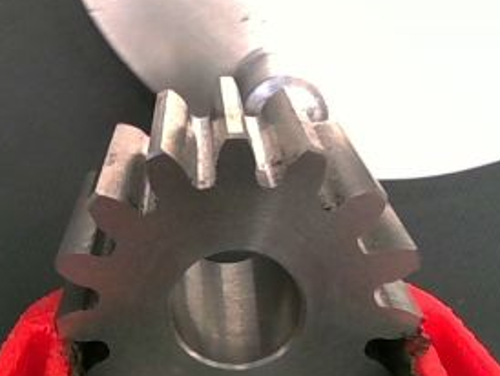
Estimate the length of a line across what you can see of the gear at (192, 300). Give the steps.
Physical size ≈ 4.0 cm
Opposite edges: (90, 372), (372, 176)
Size in pixels = √((372 − 90)² + (372 − 176)²) = 343 px
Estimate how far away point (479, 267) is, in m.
0.155
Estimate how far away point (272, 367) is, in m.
0.082
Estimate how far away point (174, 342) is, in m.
0.081
